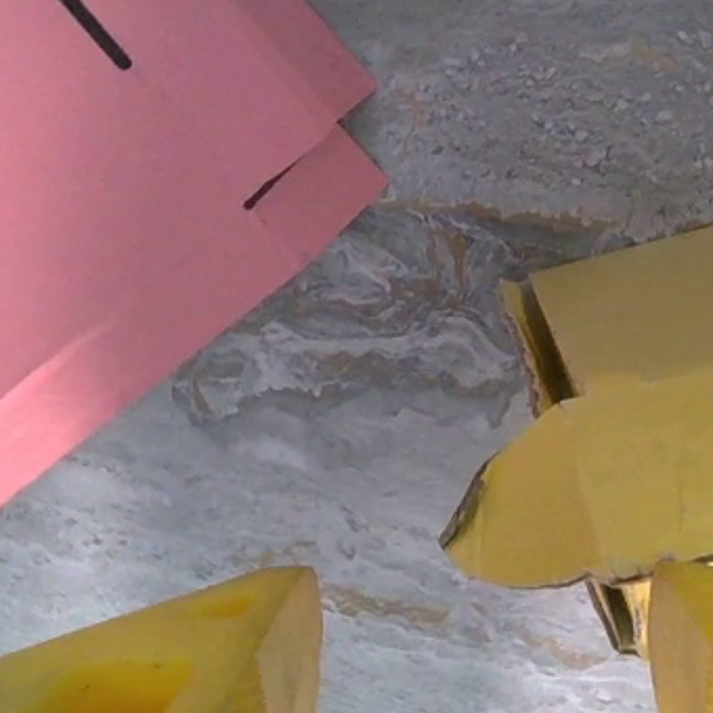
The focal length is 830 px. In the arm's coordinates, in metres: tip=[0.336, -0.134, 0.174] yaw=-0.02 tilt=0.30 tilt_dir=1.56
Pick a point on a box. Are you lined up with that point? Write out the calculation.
Box: pixel (670, 491)
Where the gripper would land: (483, 339)
Error right in the picture ~ 0.032 m
Error up in the picture ~ -0.005 m
Picture right, in the arm's axes = (cos(yaw), sin(yaw)) = (cos(-0.02), sin(-0.02)) = (1.000, -0.020)
Picture up, in the arm's axes = (-sin(yaw), cos(yaw)) = (0.020, 1.000)
Move = error right * picture right + error up * picture up = 0.032 * (1.000, -0.020) + (-0.005) * (0.020, 1.000) = (0.032, -0.006) m
Target = tip + move = (0.336, -0.134) + (0.032, -0.006) = (0.368, -0.140) m
Distance to move = sqrt(0.032**2 + (-0.006)**2) = 0.033 m
Lined up (within 0.02 m)? 0.033 >= 0.02, so no
